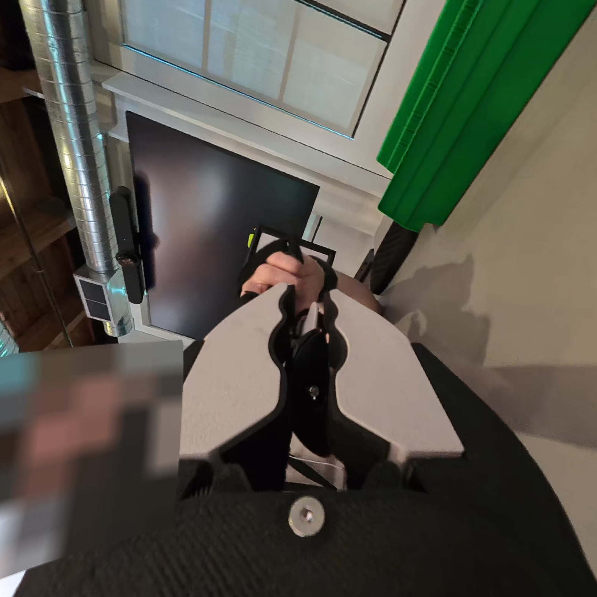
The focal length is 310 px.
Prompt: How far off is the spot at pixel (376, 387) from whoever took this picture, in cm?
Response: 7.7 centimeters

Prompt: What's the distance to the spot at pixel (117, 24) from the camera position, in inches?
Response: 99.3 inches

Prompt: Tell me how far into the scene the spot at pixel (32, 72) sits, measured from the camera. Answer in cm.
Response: 245.8 centimeters

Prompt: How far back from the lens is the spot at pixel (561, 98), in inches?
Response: 10.9 inches

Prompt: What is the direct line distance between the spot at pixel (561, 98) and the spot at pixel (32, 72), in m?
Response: 3.479 meters

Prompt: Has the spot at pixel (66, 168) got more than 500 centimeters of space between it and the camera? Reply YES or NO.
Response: NO

